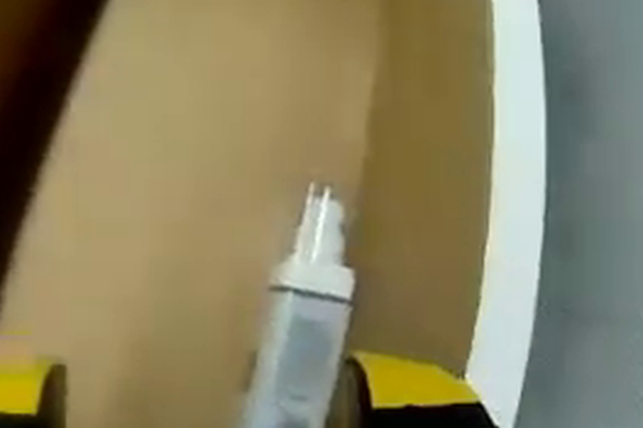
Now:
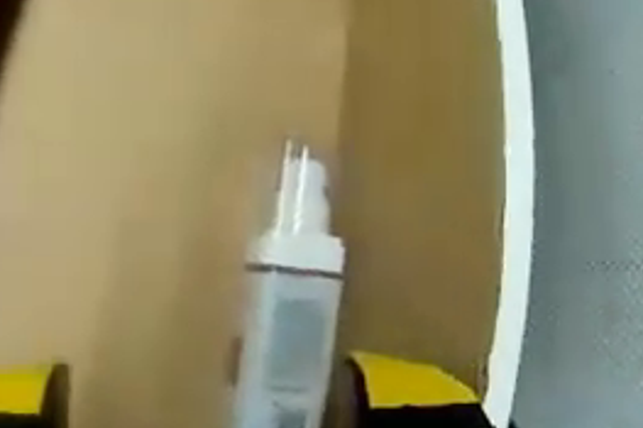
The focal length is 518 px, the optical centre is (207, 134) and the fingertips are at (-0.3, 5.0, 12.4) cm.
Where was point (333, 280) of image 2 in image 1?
[343, 304]
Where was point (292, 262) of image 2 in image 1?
[307, 286]
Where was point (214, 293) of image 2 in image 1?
[235, 311]
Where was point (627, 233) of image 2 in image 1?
[634, 284]
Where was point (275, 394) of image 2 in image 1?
[282, 402]
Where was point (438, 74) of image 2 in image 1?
[445, 127]
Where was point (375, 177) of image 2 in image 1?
[388, 216]
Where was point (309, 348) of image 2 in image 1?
[317, 363]
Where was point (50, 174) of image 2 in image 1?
[99, 201]
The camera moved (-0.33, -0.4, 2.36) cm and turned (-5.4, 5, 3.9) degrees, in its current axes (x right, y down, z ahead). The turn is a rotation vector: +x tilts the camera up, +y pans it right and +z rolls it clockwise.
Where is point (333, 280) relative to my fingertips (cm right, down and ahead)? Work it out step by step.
In image 1: (343, 304)
Lens distortion: too large to triangulate
Depth by eye ≈ 14.6 cm
Right of the camera ≈ 3.8 cm
Down from the camera ≈ 4.3 cm
Offset = (right, down, depth) - fingertips = (3.8, 4.3, 14.6) - (-0.3, 5.0, 12.4) = (4.1, -0.7, 2.2) cm
Between the fingers? no
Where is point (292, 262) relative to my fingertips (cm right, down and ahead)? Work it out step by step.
In image 1: (307, 286)
Lens distortion: too large to triangulate
Depth by eye ≈ 14.4 cm
Right of the camera = (x - centre x) * depth / focal length = (292 - 207) * 14.4 / 518 = 2.4 cm
Down from the camera = (y - centre y) * depth / focal length = (262 - 134) * 14.4 / 518 = 3.6 cm
Offset = (right, down, depth) - fingertips = (2.4, 3.6, 14.4) - (-0.3, 5.0, 12.4) = (2.7, -1.4, 2.0) cm
Between the fingers? no
